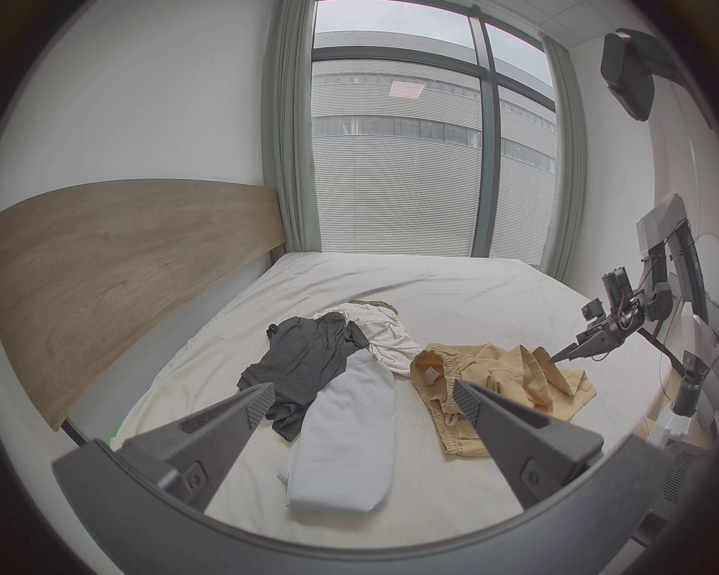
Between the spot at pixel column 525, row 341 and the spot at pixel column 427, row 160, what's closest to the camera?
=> The spot at pixel column 525, row 341.
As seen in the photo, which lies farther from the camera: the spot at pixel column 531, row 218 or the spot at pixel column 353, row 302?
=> The spot at pixel column 531, row 218.
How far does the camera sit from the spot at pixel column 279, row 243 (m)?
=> ~1.27 m.
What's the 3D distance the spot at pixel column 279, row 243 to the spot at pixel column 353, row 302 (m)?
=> ~0.86 m.
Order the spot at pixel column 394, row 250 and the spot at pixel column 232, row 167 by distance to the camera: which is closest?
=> The spot at pixel column 232, row 167.
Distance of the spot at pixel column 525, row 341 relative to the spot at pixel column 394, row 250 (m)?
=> ~1.21 m.
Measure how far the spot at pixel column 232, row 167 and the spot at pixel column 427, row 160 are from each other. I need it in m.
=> ~1.34 m.
